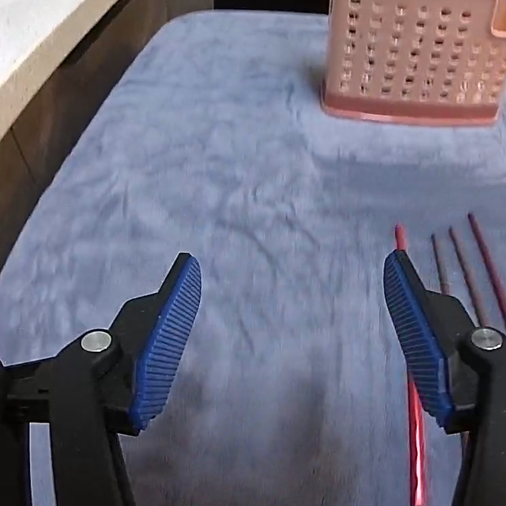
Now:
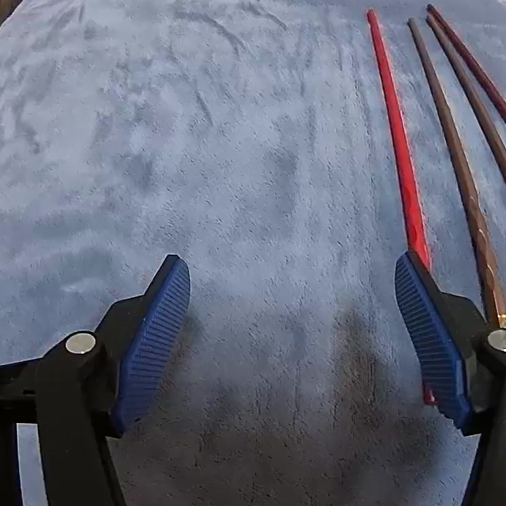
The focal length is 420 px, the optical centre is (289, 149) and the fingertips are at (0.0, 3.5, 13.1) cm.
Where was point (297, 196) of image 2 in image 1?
[324, 420]
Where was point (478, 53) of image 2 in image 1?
[492, 266]
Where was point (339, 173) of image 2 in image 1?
[360, 400]
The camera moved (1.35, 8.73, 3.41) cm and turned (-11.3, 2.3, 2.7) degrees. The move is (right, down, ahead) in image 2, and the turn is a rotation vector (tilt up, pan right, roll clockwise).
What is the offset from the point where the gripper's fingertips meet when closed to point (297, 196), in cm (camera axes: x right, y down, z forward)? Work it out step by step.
Match in image 1: (324, 420)
Lens distortion: too large to triangulate
Depth ~ 19.1 cm
Right of the camera = (x - centre x) * depth / focal length = (297 - 289) * 19.1 / 420 = 0.4 cm
Down from the camera = (y - centre y) * depth / focal length = (196 - 149) * 19.1 / 420 = 2.1 cm
From the fingertips = (right, down, depth) - fingertips = (0.4, 2.1, 19.1) - (0.0, 3.5, 13.1) = (0.4, -1.4, 6.0) cm
Between the fingers? no
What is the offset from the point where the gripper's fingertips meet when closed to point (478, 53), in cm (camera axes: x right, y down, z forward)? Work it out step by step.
Match in image 1: (492, 266)
Lens distortion: too large to triangulate
Depth ~ 25.7 cm
Right of the camera ~ 12.7 cm
Down from the camera ~ -6.5 cm
From the fingertips = (right, down, depth) - fingertips = (12.7, -6.5, 25.7) - (0.0, 3.5, 13.1) = (12.7, -10.0, 12.6) cm
Between the fingers? no
